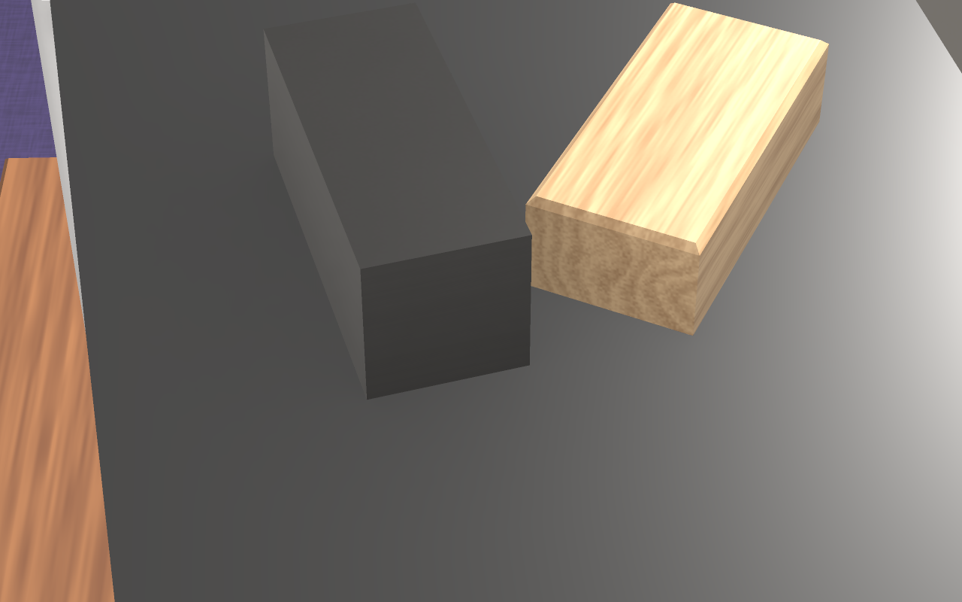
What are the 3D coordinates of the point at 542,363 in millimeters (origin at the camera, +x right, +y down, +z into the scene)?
(11, 12, 410)

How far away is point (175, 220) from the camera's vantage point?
17.39 inches

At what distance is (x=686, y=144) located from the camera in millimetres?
423

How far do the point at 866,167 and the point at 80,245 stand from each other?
0.527ft

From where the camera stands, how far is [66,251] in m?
0.864

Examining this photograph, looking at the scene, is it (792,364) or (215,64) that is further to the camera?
(215,64)

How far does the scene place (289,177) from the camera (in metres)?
0.442

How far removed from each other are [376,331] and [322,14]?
12.5 centimetres

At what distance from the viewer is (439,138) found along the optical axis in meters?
0.410

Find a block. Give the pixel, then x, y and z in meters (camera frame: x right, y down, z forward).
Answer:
(676, 167), at (0.037, -0.025, 0.418)

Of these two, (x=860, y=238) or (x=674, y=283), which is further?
(x=860, y=238)

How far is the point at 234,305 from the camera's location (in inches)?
16.64

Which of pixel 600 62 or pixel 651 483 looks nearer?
pixel 651 483

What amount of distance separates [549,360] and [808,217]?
0.067 m

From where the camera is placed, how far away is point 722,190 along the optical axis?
0.413 metres

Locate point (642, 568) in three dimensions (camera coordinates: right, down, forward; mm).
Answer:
(27, 45, 373)

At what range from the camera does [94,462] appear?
2.554ft

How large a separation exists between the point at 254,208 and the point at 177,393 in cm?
5.4
